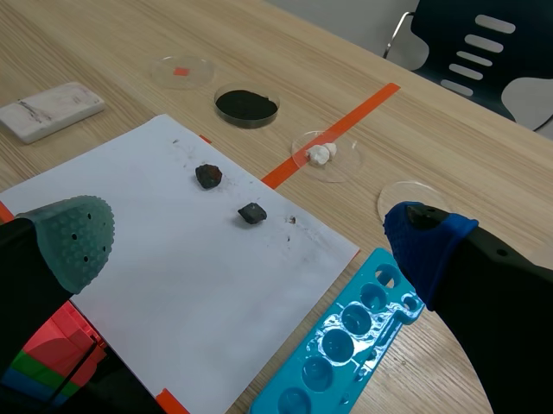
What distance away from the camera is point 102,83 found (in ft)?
1.50

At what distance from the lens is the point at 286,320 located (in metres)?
0.29

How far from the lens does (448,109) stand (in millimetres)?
530

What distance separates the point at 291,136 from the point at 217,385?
0.982ft

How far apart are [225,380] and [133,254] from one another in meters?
0.14

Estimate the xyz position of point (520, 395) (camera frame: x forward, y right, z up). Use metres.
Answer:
(0.068, 0.048, -0.039)

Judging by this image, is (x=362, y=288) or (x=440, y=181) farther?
(x=440, y=181)

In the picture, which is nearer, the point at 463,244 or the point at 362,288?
the point at 463,244

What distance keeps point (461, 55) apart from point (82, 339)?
49.03 inches

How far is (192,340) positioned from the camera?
0.881 ft

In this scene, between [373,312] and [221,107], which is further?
[221,107]

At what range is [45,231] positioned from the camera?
0.08 m

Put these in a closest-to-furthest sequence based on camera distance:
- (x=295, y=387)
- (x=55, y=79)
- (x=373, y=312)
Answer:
(x=295, y=387), (x=373, y=312), (x=55, y=79)

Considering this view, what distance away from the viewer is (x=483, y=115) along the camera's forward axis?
0.53 meters

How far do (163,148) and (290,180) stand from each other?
15.3cm

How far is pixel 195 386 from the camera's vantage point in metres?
0.25

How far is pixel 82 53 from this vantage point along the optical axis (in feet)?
1.62

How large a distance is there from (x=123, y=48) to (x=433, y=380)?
588 millimetres

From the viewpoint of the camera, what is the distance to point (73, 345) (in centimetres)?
24.0

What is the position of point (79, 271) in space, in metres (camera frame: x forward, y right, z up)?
(0.095, -0.058, -0.019)

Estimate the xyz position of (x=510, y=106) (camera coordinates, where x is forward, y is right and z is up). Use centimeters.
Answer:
(112.2, 76.8, 33.3)

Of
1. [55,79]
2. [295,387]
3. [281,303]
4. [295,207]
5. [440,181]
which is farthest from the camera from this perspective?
[55,79]

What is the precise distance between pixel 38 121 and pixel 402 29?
109.6 cm
